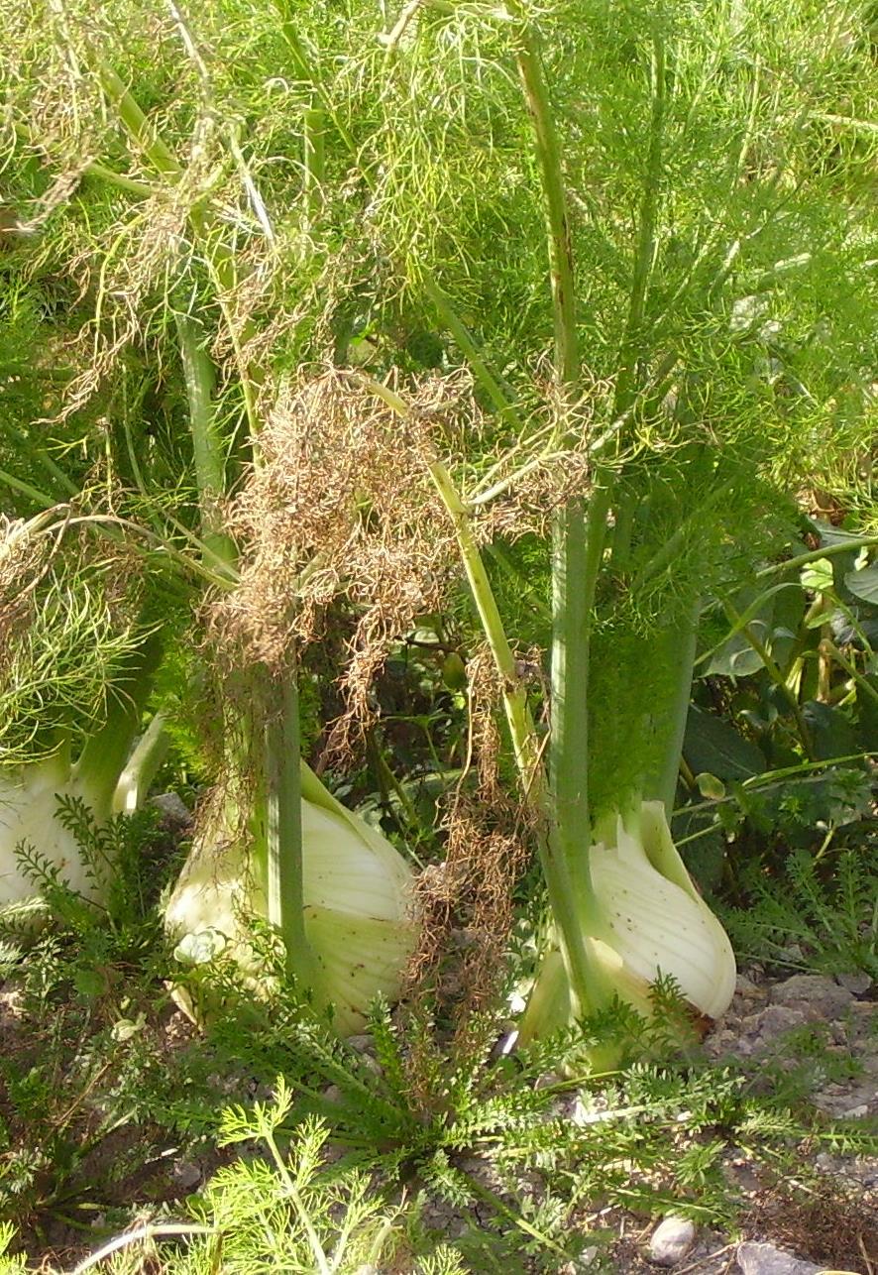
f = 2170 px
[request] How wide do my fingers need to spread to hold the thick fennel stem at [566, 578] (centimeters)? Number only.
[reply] 1.5
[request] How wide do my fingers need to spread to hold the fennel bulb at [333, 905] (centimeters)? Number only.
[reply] 10.7
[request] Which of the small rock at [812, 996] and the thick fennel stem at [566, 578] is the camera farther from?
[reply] small rock
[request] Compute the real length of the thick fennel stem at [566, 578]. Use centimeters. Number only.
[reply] 39.9
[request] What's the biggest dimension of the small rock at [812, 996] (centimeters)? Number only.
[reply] 3.7
